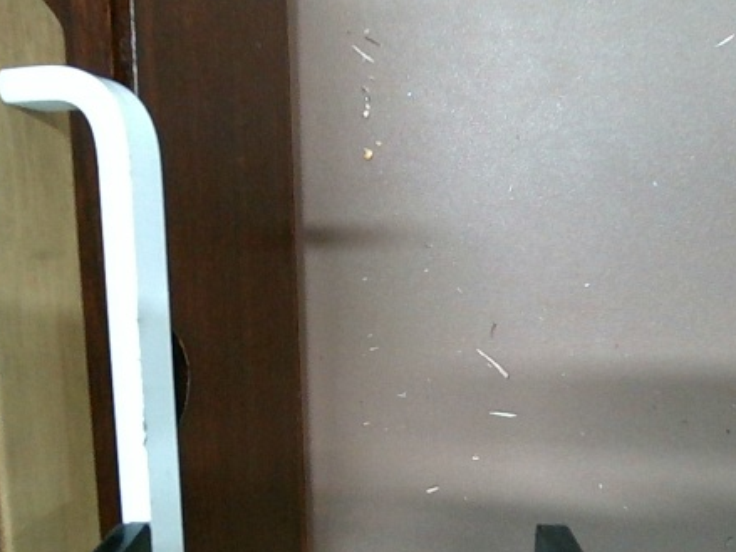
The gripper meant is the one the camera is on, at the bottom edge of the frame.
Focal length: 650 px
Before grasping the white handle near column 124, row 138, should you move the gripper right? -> No
